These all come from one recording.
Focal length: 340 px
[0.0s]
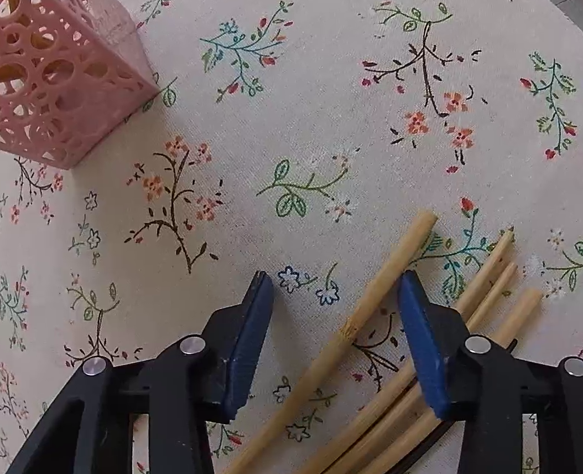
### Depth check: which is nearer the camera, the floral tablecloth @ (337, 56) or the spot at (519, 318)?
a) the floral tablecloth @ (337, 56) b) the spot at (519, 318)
b

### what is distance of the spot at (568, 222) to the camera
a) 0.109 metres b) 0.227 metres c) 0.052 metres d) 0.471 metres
a

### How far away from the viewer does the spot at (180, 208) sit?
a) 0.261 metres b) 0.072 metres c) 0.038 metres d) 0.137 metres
d

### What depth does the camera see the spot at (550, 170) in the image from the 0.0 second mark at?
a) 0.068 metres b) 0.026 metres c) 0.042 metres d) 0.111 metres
d

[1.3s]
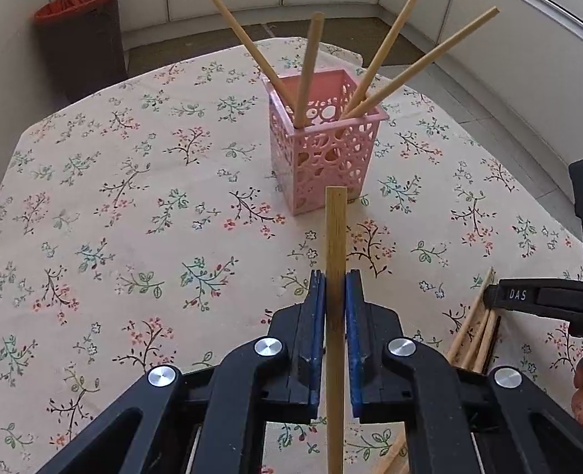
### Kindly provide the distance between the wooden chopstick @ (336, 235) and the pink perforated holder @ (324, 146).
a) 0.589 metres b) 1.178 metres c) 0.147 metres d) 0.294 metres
c

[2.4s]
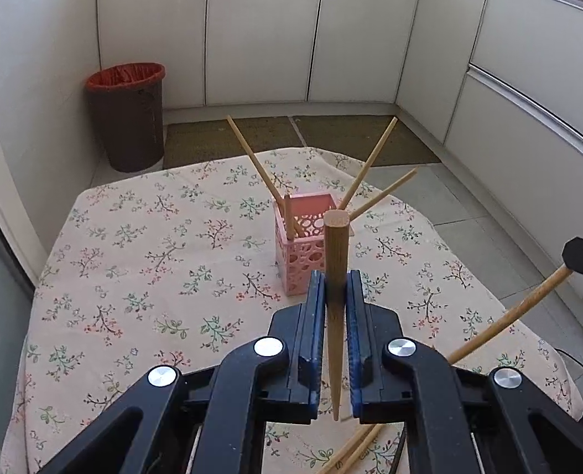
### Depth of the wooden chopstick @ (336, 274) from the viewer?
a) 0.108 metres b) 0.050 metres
a

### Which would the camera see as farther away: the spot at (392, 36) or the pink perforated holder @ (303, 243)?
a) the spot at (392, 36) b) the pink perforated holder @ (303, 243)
a

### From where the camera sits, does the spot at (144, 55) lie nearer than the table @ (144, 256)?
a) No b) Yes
a

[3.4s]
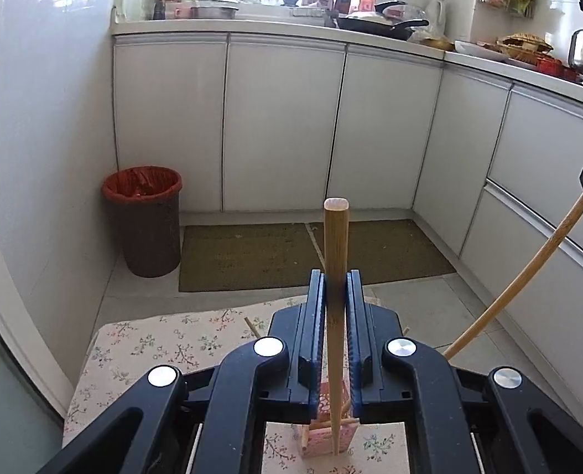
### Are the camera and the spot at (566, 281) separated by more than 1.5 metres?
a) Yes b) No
b

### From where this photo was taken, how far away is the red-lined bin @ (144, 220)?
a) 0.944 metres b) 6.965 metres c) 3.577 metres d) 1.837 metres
a

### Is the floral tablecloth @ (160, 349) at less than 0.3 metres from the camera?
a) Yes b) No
b

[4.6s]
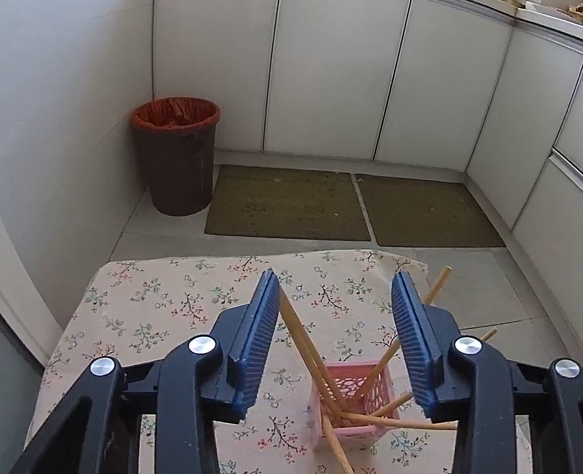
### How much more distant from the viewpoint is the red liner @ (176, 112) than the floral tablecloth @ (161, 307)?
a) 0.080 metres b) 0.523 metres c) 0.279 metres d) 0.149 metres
b

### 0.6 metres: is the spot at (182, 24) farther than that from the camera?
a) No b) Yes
b

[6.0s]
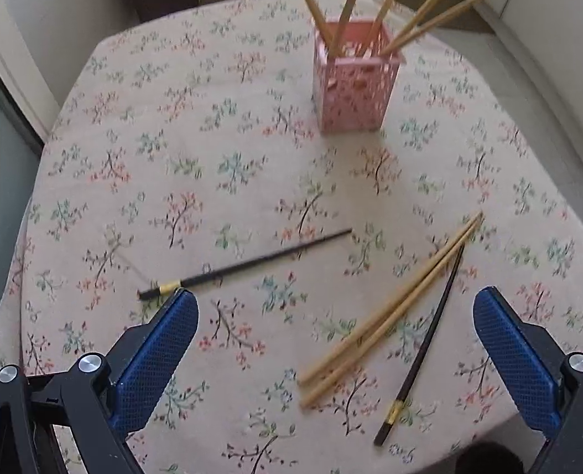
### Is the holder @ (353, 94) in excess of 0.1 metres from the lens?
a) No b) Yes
b

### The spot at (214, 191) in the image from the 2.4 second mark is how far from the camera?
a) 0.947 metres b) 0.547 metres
b

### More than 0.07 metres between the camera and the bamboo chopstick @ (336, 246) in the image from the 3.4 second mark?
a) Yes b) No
a

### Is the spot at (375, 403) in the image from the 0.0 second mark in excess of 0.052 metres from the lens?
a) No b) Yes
b

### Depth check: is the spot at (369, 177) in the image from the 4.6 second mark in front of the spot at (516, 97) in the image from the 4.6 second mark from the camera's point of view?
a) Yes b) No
b

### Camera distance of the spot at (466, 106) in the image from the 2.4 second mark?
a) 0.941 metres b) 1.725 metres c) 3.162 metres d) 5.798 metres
a

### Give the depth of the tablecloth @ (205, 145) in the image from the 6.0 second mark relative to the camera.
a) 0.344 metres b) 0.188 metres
a

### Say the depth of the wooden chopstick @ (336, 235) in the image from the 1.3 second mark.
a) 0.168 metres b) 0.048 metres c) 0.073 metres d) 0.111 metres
d

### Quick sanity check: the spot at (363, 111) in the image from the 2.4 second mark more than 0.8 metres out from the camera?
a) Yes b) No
a

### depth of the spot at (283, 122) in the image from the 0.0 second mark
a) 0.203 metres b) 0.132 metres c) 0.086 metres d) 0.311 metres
b

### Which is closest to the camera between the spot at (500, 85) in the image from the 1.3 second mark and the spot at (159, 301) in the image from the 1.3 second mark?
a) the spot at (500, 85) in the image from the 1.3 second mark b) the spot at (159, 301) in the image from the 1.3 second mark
b

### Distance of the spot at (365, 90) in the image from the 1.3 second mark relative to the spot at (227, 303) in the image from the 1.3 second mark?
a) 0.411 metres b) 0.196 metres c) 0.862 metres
b

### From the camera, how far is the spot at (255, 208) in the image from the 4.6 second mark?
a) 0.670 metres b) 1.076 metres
b

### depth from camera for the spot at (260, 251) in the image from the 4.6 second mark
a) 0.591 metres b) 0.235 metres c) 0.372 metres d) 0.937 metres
d

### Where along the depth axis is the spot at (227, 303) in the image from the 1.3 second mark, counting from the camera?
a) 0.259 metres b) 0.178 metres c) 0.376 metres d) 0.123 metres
a

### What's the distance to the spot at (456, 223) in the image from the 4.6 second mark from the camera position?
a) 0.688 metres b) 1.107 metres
b

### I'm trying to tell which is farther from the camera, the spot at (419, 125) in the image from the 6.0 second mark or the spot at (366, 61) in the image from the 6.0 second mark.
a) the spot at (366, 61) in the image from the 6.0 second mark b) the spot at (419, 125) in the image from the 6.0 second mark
b

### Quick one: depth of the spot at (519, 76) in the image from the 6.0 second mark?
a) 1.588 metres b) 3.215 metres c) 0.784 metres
c

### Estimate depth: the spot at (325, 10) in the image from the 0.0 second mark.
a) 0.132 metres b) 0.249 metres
a

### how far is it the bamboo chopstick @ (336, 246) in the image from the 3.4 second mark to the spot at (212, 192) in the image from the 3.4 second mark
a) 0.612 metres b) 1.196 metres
b

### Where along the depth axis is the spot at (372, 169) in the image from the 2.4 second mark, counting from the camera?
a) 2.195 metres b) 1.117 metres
b

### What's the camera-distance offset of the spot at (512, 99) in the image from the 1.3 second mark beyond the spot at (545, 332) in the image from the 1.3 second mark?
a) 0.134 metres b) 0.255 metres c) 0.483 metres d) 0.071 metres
c

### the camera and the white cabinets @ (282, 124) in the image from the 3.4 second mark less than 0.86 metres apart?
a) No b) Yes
a

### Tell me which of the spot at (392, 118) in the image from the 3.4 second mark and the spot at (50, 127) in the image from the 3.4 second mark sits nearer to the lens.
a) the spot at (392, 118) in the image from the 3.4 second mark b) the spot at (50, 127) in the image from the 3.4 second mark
b

